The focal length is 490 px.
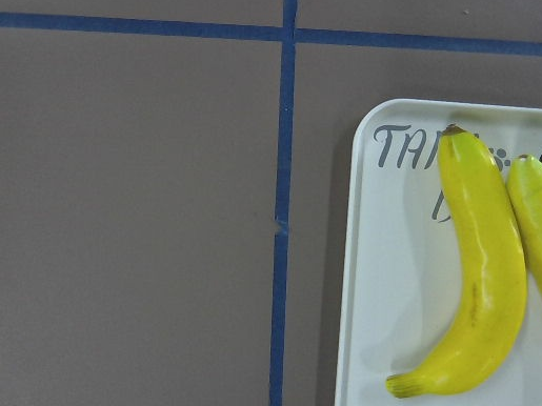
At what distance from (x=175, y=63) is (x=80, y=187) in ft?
0.355

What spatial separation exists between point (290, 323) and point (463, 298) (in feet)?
0.412

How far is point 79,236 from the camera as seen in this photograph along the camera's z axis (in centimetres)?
33.8

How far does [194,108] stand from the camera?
33.9cm

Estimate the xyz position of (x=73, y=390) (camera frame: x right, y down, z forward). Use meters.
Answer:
(-0.141, 0.134, 0.345)

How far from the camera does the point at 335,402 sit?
0.367 meters

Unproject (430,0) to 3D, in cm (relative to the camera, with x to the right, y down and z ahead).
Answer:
(11.4, -14.4, 35.1)

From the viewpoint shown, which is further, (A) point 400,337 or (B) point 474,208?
(A) point 400,337

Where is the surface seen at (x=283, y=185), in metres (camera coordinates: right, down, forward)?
(0.009, -0.012, 0.350)

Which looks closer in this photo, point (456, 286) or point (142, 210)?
point (142, 210)

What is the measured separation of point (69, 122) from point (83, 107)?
1.4 centimetres

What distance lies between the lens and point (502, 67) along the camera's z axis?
0.362 metres

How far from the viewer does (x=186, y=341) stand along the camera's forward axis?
0.352 meters

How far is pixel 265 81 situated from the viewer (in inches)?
13.51

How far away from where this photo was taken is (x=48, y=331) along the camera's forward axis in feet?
1.117

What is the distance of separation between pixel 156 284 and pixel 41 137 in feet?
0.423

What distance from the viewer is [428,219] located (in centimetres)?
36.5

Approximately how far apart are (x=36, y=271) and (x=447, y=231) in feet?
0.976

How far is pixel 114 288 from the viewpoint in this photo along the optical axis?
343mm

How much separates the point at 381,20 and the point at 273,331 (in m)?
0.236
